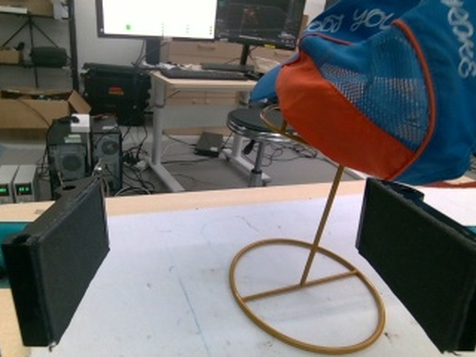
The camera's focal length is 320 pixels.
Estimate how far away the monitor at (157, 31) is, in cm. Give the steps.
Actual span: about 59.3 cm
Edges: (98, 31), (213, 31)
Span in pixels = 213 - 98 = 115 px
Depth = focal length * actual span / span in pixels = 320 * 59.3 / 115 = 165.0 cm
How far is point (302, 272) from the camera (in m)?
0.33
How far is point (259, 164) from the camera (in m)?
1.41
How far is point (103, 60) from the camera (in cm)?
294.4
